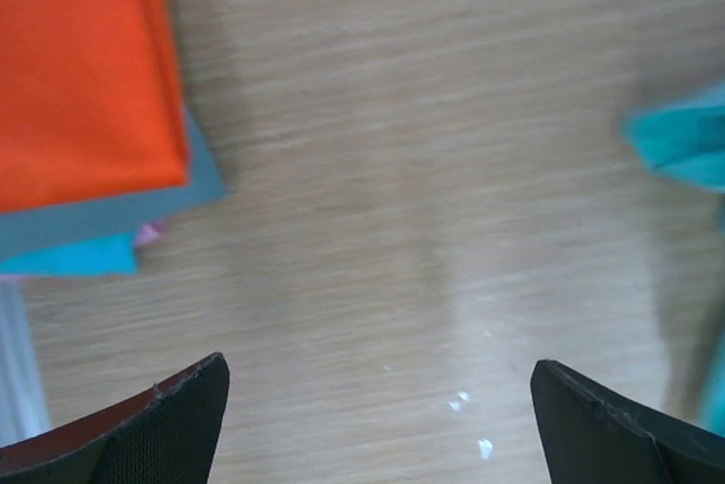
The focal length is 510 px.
<question>To drag the cloth at pixel (81, 123) away from the centre of the photo, which way should it be pulled, right or left?</question>
<answer>Left</answer>
<question>In normalised coordinates running from -1 at the right edge to +1 at the left edge, is the small white scrap at pixel (485, 444)'s horizontal coordinate negative or positive?</question>
<answer>Negative</answer>
<question>If the robot grabbed at the view's centre and missed the cloth at pixel (81, 123), on which side of the cloth at pixel (81, 123) did that attempt land, right or left?</question>
<answer>Right</answer>
